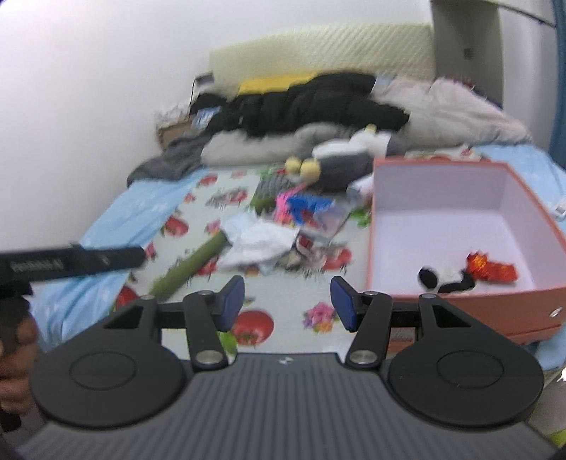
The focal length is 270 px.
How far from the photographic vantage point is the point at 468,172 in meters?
0.440

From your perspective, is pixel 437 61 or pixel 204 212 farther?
pixel 437 61

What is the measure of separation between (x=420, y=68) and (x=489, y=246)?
1.893m

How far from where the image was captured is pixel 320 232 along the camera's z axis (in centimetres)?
51.4

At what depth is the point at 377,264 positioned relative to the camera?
42.5 centimetres

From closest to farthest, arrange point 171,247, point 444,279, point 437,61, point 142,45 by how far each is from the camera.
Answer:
point 444,279, point 171,247, point 142,45, point 437,61

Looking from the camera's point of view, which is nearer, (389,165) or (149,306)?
(149,306)

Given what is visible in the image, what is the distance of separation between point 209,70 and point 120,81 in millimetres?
818

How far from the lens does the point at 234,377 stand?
54mm

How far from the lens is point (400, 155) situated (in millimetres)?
628

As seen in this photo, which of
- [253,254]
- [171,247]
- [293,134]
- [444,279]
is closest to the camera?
[444,279]

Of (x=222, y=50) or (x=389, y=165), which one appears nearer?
(x=389, y=165)

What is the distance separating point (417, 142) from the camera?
0.750m

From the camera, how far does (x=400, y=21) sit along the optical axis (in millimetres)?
1501

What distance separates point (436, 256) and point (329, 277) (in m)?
0.195

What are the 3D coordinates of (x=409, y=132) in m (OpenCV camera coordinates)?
(0.388, -0.281, 0.738)

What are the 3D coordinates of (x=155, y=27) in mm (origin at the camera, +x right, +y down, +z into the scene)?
(-1075, -1582, 1507)

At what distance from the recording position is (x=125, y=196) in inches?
36.31

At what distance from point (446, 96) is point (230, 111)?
1054 millimetres

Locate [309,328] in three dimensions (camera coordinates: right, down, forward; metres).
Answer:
(0.032, 0.153, 0.353)

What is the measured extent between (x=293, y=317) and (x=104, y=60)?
195.1 centimetres

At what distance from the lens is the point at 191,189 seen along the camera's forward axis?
0.819 meters

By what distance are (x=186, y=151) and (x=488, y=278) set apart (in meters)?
1.131
